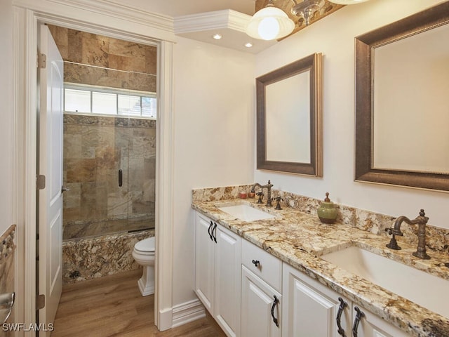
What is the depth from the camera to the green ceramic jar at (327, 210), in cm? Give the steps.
Edge pixels: (327, 192), (327, 223)
Physical size across the view ≈ 18.6 cm
Apparent size = 223 − 192 = 31 px
Focal length ≈ 230 px
Depth = focal length × physical size / apparent size = 230 × 18.6 / 31 = 138.0 cm
